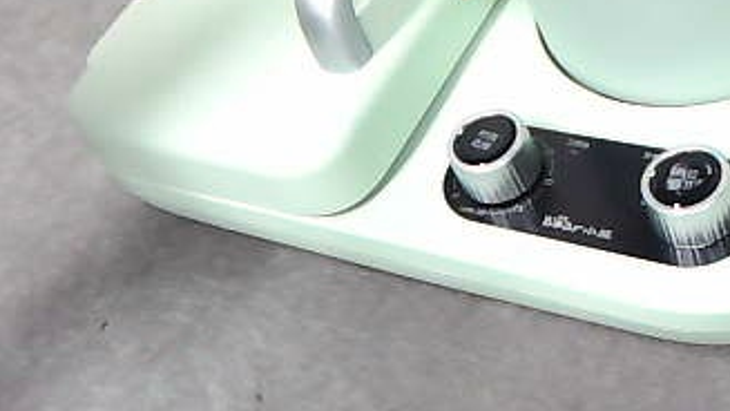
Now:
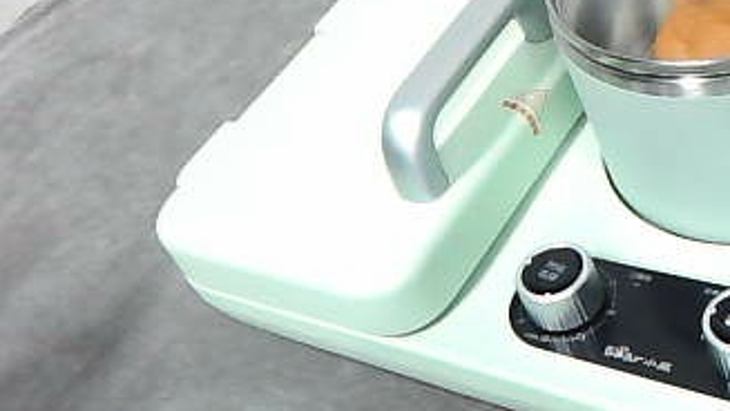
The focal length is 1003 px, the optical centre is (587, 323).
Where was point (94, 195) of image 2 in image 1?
[6, 88]
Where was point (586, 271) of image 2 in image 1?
[520, 139]
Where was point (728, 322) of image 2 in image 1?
[668, 185]
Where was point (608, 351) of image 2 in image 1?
[546, 222]
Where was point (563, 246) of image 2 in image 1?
[495, 114]
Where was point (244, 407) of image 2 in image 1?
[177, 300]
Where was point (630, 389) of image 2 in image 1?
[571, 260]
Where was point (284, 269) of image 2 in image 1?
[204, 149]
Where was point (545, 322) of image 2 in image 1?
[481, 195]
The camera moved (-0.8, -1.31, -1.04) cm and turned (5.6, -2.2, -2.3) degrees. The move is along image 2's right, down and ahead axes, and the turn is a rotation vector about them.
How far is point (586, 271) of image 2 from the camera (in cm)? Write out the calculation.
Same point in image 1: (520, 139)
Lens distortion: small
Corrected for the turn = (520, 139) rotated by (-5.6, 2.2, 2.3) degrees = (565, 237)
Parallax in y = 237 − 271 = -34 px
Pixels from centre = 237 − 323 = -86 px
Depth = (focal length × move down − pixels from centre × move ahead) / parallax = (1003 × (-1.31) − (-86) × (-1.04)) / (-34) = (-1313.93 − 89.44) / (-34) = -1403.37 / (-34) = 41.3 cm
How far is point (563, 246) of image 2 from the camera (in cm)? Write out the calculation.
Same point in image 1: (495, 114)
Lens distortion: small
Corrected for the turn = (495, 114) rotated by (-5.6, 2.2, 2.3) degrees = (541, 212)
Parallax in y = 212 − 246 = -34 px
Pixels from centre = 212 − 323 = -111 px
Depth = (focal length × move down − pixels from centre × move ahead) / parallax = (1003 × (-1.31) − (-111) × (-1.04)) / (-34) = (-1313.93 − 115.44) / (-34) = -1429.37 / (-34) = 42.0 cm
